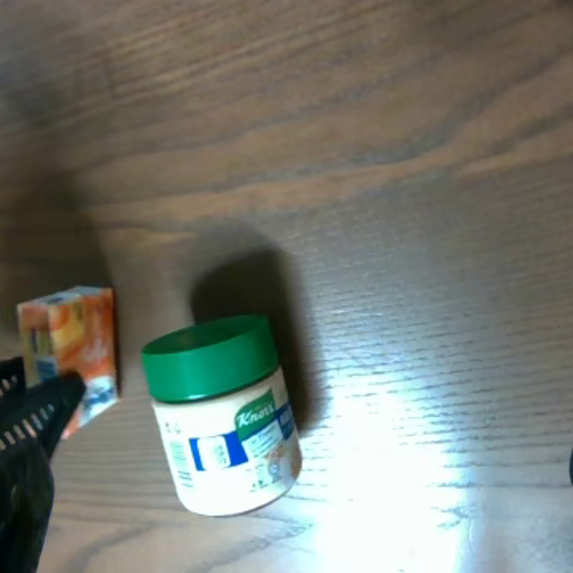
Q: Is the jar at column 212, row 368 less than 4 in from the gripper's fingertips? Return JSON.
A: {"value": false}
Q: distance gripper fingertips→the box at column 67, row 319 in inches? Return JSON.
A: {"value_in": 8.6}
